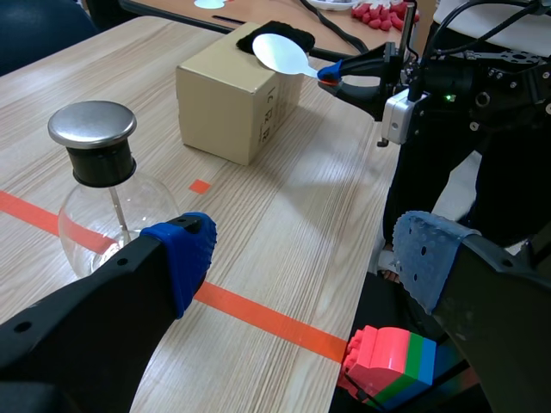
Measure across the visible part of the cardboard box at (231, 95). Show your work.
True span ≈ 12.9 cm
Opposite edges: (196, 55), (269, 139)
Apparent span = √((269 - 196)² + (139 - 55)²) = 111 px
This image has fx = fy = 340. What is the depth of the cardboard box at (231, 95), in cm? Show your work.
Distance = focal length · true span / apparent span = 340 · 12.9 / 111 = 39.5 cm
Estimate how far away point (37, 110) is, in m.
0.45
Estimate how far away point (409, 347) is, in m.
0.23
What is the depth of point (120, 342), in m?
0.08
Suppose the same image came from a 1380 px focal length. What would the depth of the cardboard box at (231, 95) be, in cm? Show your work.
Distance = focal length · true span / apparent span = 1380 · 12.9 / 111 = 160.4 cm
